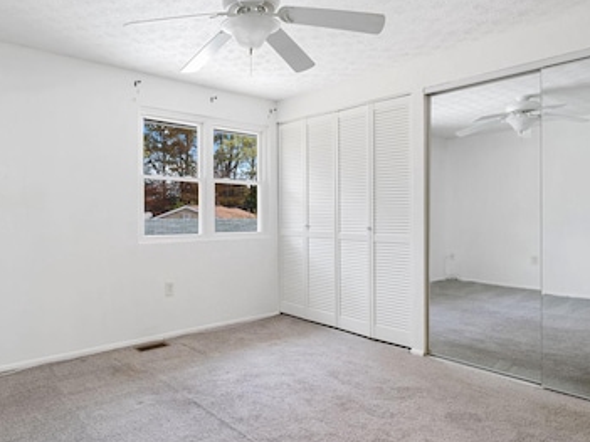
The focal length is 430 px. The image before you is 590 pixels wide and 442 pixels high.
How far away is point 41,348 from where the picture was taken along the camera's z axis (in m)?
3.14

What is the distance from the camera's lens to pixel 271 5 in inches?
84.3

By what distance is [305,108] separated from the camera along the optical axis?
183 inches

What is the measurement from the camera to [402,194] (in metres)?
3.94

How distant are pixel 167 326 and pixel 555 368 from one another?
307 centimetres

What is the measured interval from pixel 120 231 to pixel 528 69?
134 inches

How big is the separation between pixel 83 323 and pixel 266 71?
2.72 m

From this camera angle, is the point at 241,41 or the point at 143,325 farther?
the point at 143,325

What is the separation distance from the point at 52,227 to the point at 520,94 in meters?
3.73

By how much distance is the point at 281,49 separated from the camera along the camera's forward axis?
2506 millimetres

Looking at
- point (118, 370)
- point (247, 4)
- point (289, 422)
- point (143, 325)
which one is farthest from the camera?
point (143, 325)

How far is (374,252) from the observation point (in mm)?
4164

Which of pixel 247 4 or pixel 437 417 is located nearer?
pixel 247 4

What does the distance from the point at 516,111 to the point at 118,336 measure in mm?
3710

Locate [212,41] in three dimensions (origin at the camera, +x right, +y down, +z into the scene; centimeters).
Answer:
(-49, -104, 240)

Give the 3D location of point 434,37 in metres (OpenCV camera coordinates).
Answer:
(0.99, -1.36, 3.33)

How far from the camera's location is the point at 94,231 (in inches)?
136

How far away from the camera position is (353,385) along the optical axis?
10.1 ft

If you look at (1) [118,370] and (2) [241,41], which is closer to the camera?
(2) [241,41]

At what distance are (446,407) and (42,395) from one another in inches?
101

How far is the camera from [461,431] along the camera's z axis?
2.51 metres

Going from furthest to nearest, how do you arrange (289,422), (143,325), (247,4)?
1. (143,325)
2. (289,422)
3. (247,4)

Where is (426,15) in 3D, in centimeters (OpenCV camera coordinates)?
(83, -134, 294)
